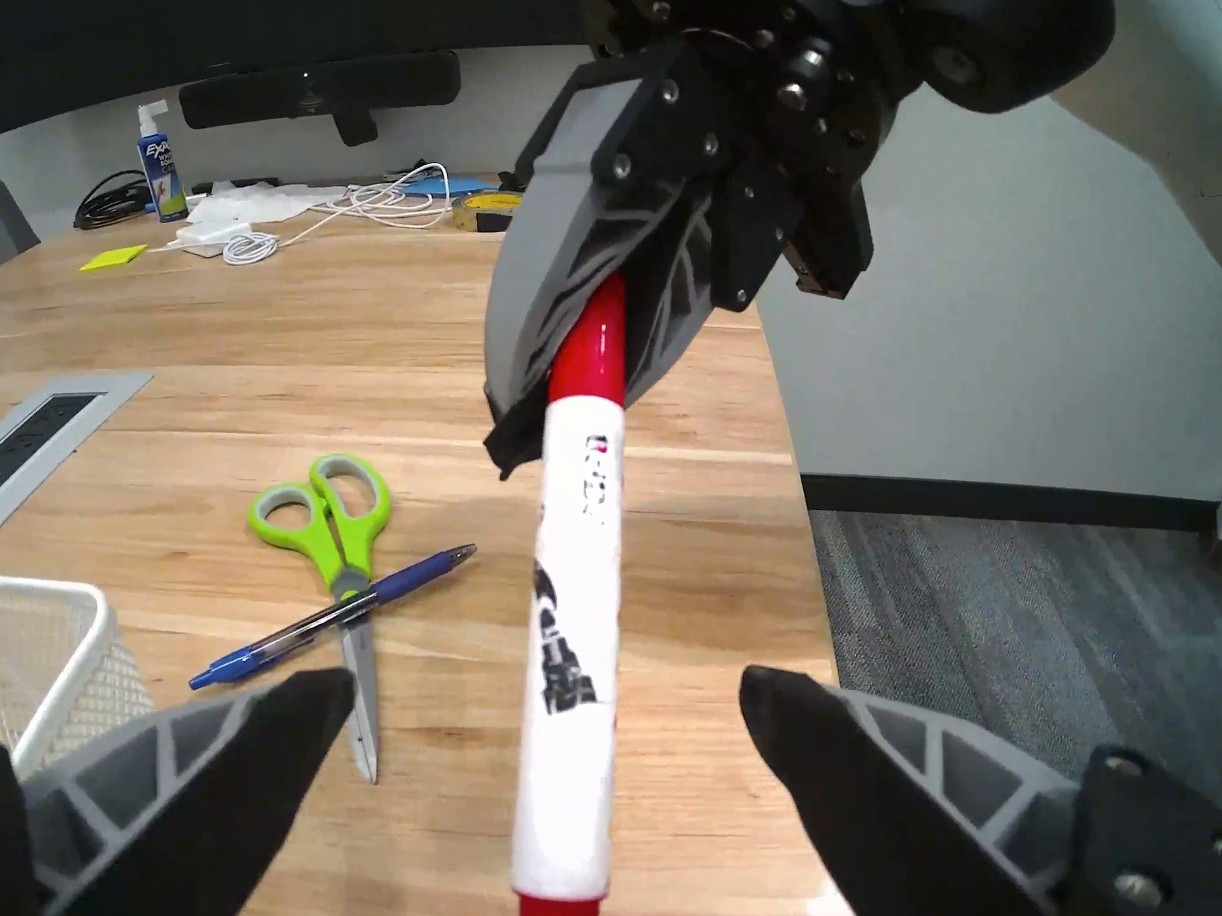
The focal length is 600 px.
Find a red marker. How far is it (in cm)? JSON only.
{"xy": [570, 686], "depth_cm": 10.6}
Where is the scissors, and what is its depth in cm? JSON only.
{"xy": [337, 540], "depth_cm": 32.4}
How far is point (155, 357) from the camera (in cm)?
51.1
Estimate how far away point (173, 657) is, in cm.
26.9
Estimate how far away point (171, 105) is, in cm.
96.6
